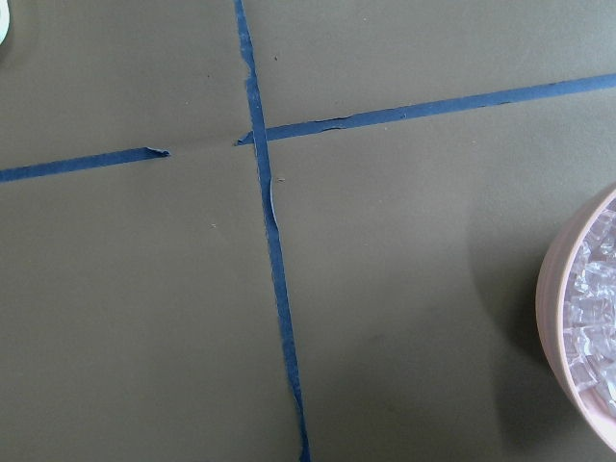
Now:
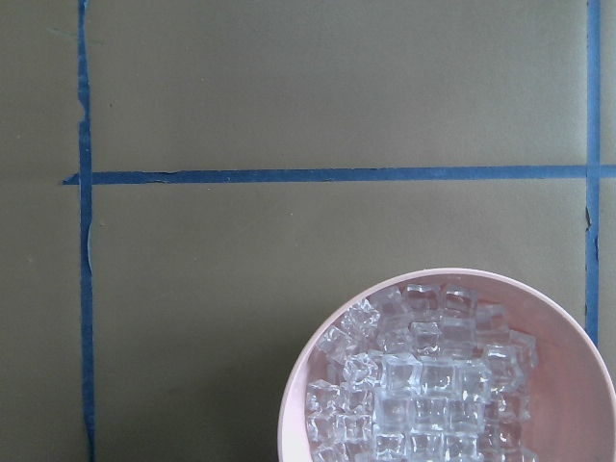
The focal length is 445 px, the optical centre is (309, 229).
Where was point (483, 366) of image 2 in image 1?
out of view
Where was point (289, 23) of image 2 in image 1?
out of view
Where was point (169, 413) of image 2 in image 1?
[375, 362]
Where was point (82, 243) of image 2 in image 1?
[264, 202]
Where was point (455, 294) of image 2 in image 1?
out of view
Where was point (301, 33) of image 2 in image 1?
out of view
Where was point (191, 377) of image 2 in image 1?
[392, 322]
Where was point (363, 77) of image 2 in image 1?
out of view
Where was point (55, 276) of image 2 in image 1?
[241, 239]
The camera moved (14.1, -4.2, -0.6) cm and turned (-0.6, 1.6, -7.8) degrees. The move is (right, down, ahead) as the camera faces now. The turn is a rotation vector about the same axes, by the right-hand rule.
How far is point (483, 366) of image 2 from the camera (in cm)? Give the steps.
In image 1: out of view, so can't triangulate
Depth ≈ 30.4 cm
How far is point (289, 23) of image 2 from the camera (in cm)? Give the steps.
In image 1: out of view, so can't triangulate
Depth ≈ 35.1 cm
